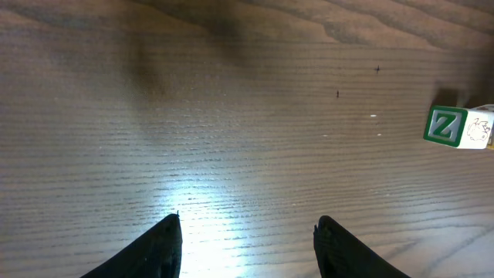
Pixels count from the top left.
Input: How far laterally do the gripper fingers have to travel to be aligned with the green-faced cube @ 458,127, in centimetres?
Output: 16.1 right
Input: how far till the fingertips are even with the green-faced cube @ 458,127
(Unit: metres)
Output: 0.104
